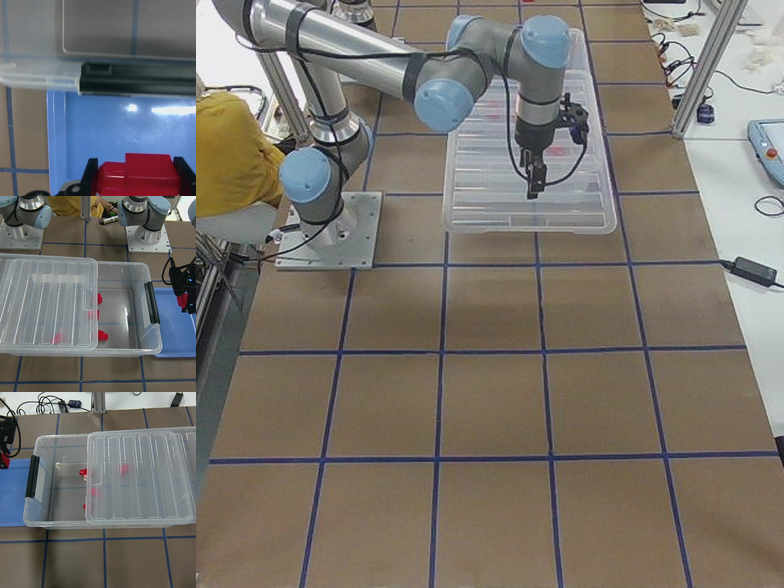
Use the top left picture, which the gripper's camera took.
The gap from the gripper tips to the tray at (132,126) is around 22.0cm.
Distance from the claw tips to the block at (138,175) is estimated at 2.8cm.
